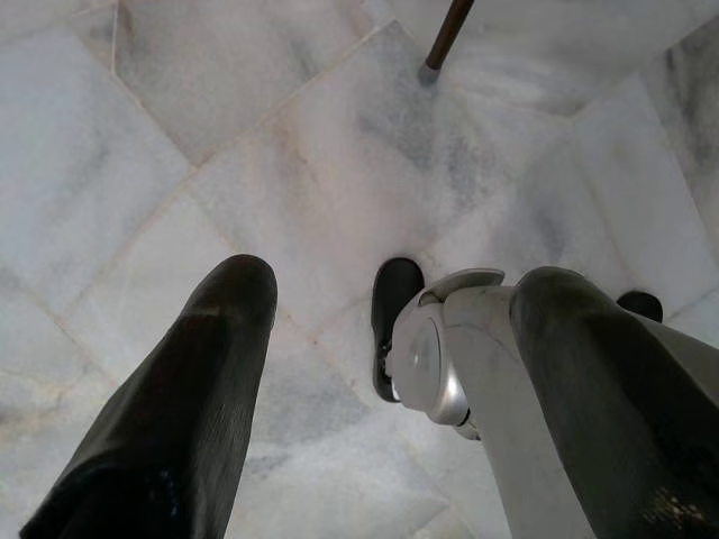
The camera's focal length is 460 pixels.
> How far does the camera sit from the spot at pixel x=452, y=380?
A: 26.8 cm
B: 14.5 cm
A
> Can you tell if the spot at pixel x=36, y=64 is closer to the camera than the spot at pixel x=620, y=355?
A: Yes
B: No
B
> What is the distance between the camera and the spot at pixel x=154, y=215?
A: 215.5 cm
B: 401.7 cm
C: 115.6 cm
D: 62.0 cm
D
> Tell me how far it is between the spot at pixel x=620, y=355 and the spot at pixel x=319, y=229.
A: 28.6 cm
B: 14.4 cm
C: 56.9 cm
C
